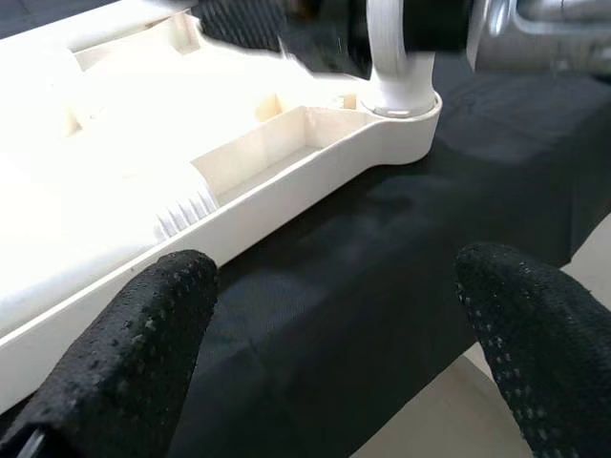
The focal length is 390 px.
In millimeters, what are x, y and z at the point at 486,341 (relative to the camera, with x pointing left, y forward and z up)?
(-40, 86, -25)

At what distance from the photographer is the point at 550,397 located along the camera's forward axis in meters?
0.07

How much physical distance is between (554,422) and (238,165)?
20.8 cm

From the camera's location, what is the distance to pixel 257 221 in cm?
20.8

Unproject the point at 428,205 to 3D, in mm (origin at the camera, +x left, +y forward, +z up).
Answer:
(-71, 230, 13)

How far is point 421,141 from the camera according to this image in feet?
0.81

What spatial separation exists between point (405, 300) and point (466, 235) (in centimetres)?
5.7

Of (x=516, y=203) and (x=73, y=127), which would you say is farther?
(x=73, y=127)

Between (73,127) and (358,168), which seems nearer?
(358,168)

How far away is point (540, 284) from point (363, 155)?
0.579 ft

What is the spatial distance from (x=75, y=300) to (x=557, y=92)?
0.36m

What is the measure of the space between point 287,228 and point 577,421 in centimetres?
17.5

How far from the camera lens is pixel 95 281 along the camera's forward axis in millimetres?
162

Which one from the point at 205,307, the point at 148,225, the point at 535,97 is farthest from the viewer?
the point at 535,97

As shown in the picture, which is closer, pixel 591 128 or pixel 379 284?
pixel 379 284

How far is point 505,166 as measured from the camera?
0.25m

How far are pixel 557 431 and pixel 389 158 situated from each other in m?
0.20

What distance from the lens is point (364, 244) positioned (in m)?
0.21

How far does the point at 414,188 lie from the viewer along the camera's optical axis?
0.24 meters

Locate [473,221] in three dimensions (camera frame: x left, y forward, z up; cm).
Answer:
(-9.9, 23.2, 0.3)

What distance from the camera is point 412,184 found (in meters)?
0.24

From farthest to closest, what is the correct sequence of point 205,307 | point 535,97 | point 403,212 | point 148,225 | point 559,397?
point 535,97 → point 403,212 → point 148,225 → point 205,307 → point 559,397

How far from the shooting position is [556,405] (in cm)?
6.5
